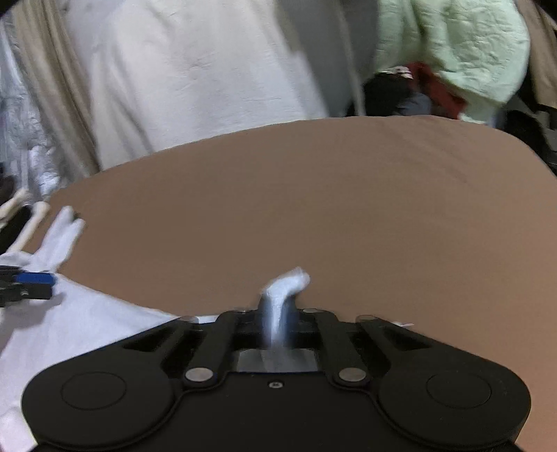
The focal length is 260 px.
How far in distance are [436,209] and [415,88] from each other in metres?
0.632

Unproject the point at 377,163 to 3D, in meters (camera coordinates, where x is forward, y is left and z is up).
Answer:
(0.258, -0.113, 0.083)

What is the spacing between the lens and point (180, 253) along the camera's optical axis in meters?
0.226

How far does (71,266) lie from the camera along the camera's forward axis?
26.8cm

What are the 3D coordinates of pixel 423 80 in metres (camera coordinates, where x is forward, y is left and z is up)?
(0.569, -0.452, 0.479)

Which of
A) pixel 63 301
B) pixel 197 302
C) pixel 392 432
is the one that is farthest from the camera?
pixel 63 301

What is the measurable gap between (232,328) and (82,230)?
402mm

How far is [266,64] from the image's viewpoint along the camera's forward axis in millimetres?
537

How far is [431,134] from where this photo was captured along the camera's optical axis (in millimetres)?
289

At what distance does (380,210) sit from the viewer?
202mm

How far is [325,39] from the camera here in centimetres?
57.7

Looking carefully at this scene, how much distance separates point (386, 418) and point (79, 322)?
25.3 centimetres

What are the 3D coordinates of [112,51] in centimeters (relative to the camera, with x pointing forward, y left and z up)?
(54.4, 52.2, 61.2)

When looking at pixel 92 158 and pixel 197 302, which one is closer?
pixel 197 302

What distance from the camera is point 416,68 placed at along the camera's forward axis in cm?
56.6

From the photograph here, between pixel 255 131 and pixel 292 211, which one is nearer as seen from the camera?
pixel 292 211

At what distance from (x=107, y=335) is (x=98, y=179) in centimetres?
59.1

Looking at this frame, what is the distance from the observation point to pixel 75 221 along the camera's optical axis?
35.2cm

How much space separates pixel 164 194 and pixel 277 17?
21.84 inches

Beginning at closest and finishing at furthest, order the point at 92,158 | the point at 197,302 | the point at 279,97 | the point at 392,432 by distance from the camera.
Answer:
the point at 392,432
the point at 197,302
the point at 279,97
the point at 92,158

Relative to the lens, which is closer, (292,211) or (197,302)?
(197,302)

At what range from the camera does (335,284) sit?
0.526ft

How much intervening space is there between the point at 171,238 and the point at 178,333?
0.189 m
